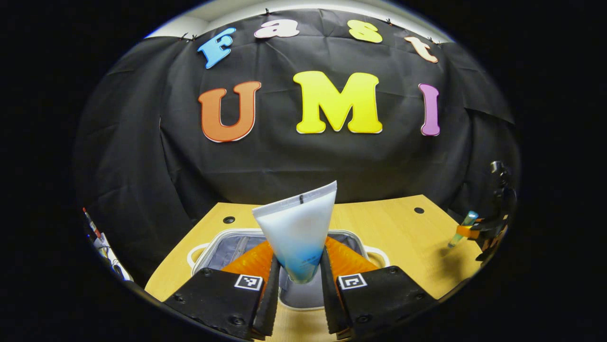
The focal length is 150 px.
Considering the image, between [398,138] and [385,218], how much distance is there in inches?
14.73

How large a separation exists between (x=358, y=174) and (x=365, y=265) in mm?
546

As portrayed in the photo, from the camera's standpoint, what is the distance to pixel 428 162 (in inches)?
21.63

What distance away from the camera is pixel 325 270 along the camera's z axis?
0.258ft

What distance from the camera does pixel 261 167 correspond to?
58.9 centimetres

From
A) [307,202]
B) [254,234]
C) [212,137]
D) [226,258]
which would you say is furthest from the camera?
[212,137]

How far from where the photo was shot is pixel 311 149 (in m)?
0.561

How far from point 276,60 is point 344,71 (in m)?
0.283

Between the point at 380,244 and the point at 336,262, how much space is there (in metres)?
0.411

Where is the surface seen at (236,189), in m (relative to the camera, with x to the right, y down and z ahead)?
(-0.297, 0.087, 0.625)

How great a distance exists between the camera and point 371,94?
0.474 meters

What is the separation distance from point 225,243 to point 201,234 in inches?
6.27

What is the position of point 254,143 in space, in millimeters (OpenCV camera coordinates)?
(-190, -131, 560)

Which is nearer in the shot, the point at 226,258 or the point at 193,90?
the point at 226,258

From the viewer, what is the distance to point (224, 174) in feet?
1.973

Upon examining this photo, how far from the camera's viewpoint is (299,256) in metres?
0.090

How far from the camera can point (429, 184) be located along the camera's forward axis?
0.587 metres

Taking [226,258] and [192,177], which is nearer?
[226,258]

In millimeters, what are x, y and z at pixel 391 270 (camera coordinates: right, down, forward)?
(54, 67, 60)

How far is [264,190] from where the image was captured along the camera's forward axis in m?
0.621

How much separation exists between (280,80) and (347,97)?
26.9 centimetres

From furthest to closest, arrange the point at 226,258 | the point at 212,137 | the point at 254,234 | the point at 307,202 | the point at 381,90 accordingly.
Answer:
the point at 212,137 → the point at 381,90 → the point at 254,234 → the point at 226,258 → the point at 307,202

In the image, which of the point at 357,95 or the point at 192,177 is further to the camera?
the point at 192,177
